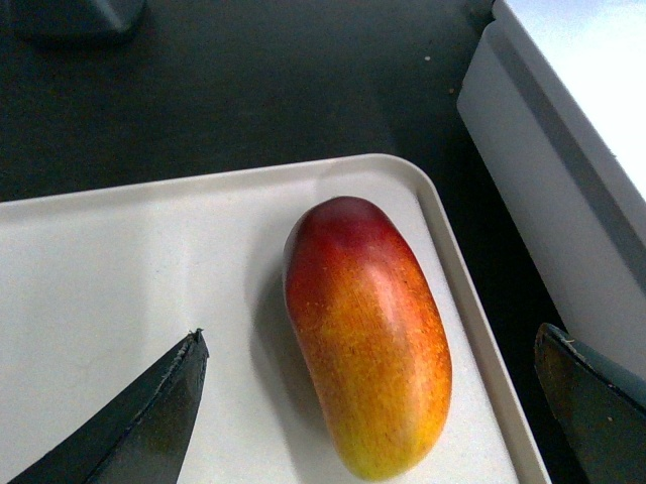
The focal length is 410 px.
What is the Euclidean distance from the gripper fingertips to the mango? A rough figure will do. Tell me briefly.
roughly 45 mm

